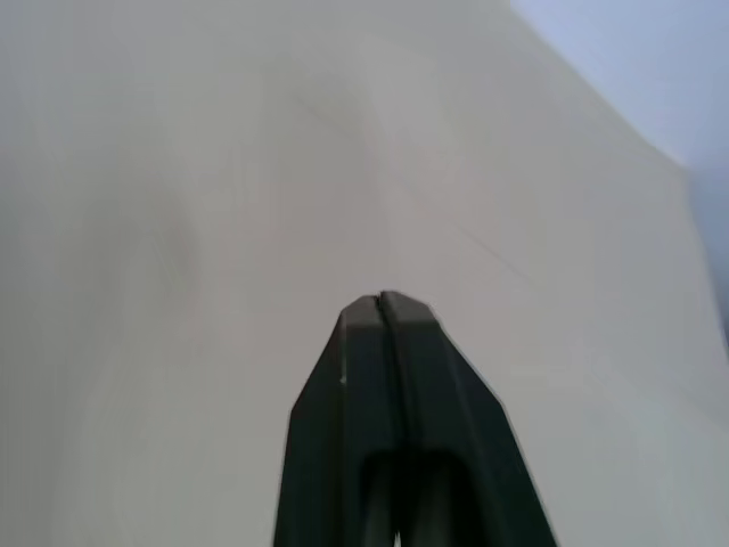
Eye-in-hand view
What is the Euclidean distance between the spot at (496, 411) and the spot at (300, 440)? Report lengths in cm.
approx. 3 cm
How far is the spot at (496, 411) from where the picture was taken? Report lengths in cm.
approx. 6 cm
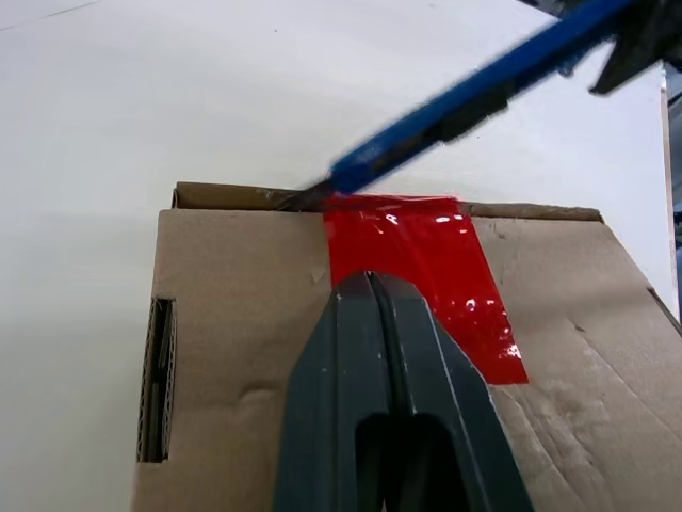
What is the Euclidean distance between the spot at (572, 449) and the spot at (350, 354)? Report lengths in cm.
approx. 6 cm
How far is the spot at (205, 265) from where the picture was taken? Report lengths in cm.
approx. 10 cm
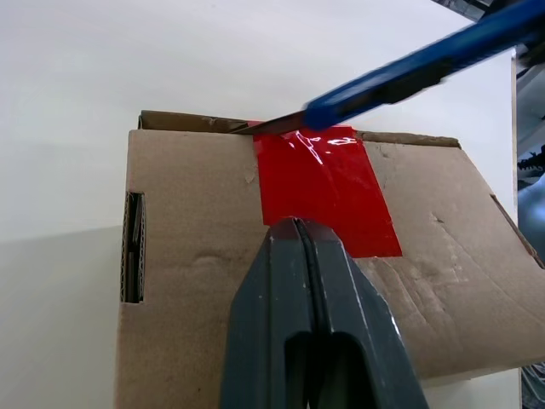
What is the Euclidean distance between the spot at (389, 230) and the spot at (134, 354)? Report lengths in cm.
approx. 9 cm
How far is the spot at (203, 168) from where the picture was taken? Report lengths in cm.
approx. 11 cm
